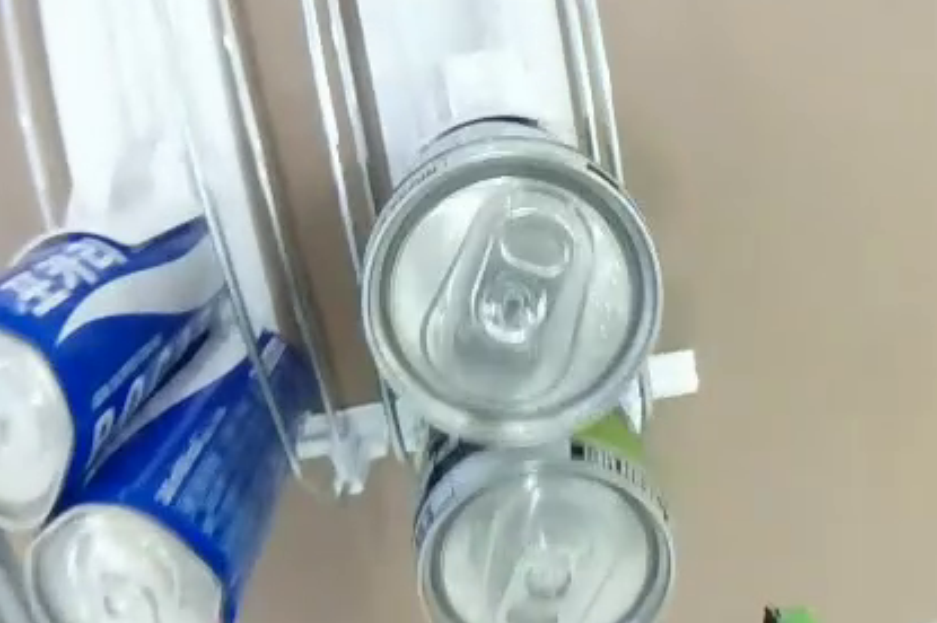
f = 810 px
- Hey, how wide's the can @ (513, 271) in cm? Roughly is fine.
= 5
